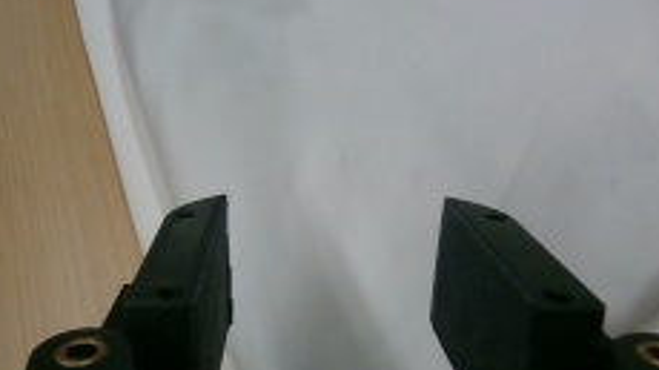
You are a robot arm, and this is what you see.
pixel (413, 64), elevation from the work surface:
0.000 metres
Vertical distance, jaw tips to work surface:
0.050 metres
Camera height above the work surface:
0.146 metres
